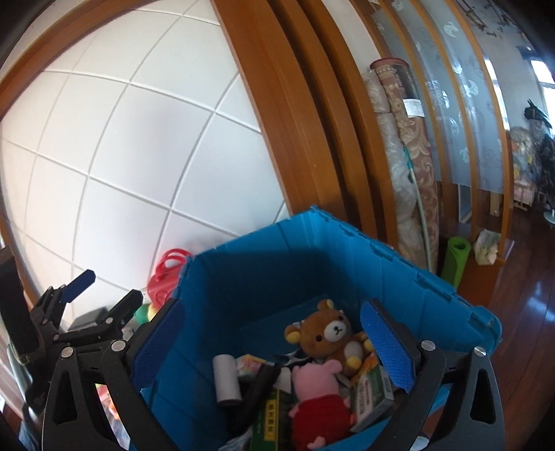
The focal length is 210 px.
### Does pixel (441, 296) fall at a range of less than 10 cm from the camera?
Nope

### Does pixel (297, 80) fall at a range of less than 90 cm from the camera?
Yep

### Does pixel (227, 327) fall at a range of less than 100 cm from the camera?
Yep

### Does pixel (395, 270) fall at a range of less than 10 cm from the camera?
Nope

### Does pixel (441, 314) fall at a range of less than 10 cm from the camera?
Nope

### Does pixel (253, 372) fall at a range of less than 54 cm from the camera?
Yep

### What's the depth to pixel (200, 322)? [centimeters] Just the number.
42.1

